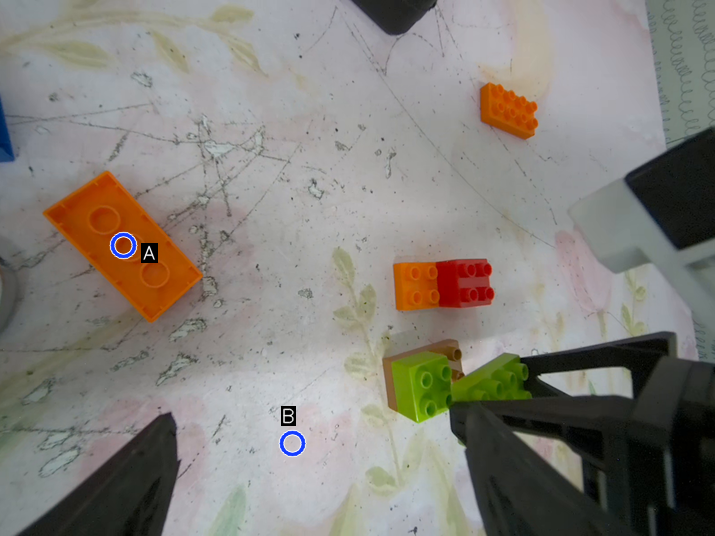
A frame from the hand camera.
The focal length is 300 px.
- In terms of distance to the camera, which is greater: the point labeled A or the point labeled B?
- the point labeled B
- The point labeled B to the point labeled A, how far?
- 13.7 cm
